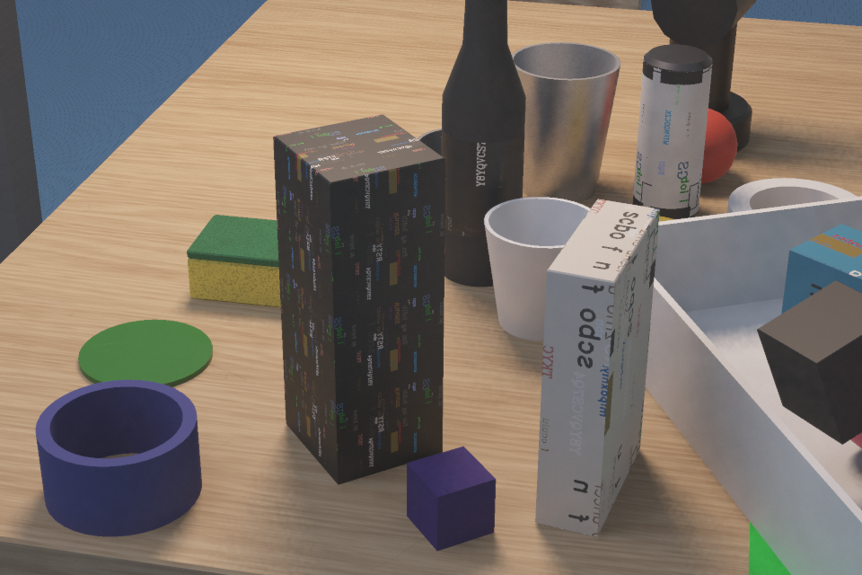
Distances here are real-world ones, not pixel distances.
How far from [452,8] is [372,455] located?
2.950ft

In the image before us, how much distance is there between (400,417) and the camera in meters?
0.932

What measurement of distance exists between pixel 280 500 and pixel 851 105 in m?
0.802

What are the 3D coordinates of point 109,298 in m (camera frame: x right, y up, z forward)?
(-0.233, -0.008, 1.135)

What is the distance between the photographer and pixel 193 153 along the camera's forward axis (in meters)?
1.371

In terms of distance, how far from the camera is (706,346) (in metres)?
0.929

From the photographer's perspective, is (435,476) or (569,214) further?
(569,214)

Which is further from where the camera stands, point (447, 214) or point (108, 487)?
point (447, 214)

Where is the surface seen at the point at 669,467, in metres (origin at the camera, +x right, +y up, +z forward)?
(0.145, -0.109, 0.950)

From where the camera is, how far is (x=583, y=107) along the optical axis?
123.3 centimetres

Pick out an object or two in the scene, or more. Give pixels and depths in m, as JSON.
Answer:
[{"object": "cube", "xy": [451, 498], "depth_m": 0.864}]

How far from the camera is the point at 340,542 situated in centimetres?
88.3

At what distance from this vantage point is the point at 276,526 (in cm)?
89.6

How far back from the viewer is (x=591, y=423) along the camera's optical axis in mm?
854

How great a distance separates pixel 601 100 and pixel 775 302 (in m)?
0.224

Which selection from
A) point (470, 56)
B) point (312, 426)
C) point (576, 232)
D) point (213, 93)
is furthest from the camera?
point (213, 93)

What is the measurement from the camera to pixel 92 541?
34.74 inches

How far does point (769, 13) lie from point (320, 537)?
3193 millimetres
